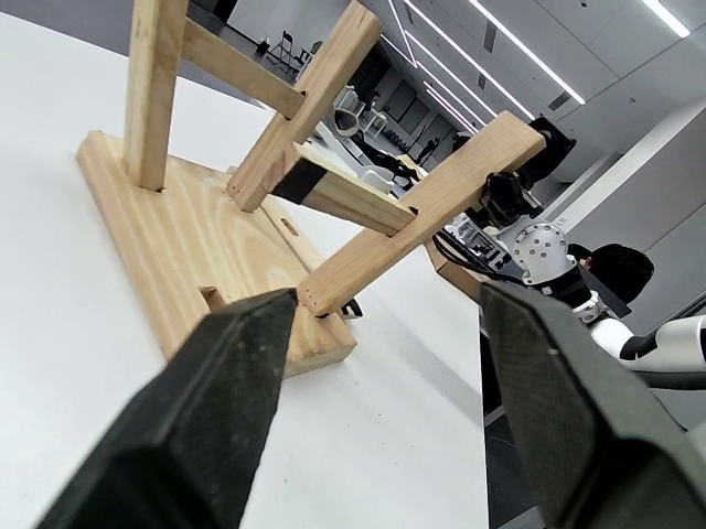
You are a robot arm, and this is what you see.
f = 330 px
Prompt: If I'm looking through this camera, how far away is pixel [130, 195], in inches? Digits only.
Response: 8.9

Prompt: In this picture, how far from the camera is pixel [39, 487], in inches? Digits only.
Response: 4.9

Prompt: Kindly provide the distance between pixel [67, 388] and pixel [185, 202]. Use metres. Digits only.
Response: 0.154

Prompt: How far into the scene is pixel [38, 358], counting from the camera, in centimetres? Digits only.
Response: 15.2

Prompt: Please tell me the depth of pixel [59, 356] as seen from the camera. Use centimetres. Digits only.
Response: 15.8

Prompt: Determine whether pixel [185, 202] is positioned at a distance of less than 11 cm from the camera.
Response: no

